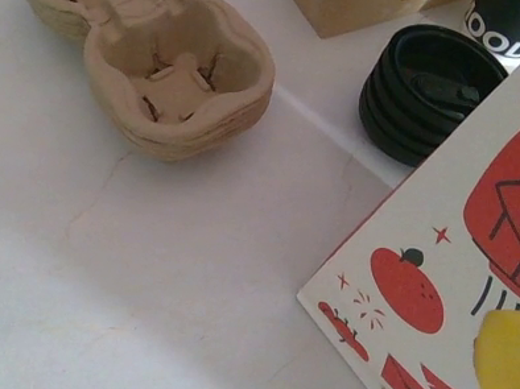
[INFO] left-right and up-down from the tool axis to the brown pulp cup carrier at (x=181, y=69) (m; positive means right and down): (-0.021, 0.036)
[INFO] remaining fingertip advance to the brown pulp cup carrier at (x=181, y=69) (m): 0.280
